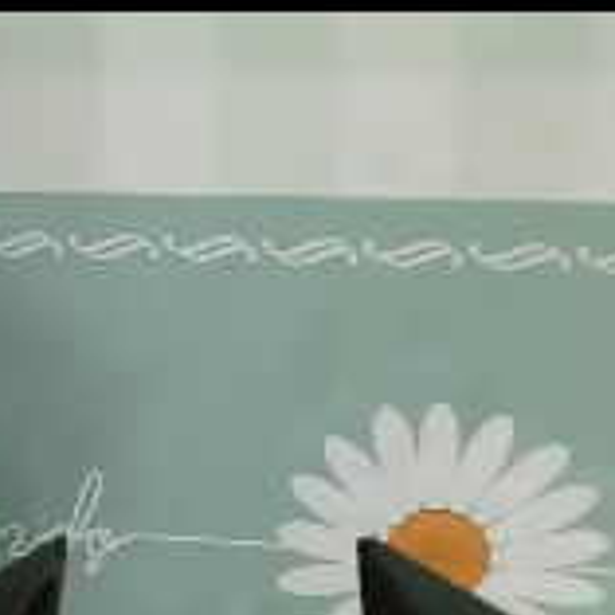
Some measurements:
In this photo, does point (342,432) lie less than 8 inches from the point the shot was taken from?
Answer:
Nope.
depth of point (538,491)
Measure in inches. No need to be exact.
Answer:
13 inches.
I want to know how far point (538,491) is from point (366,60). Measure in inches. No need to be exact.
Answer:
7 inches.
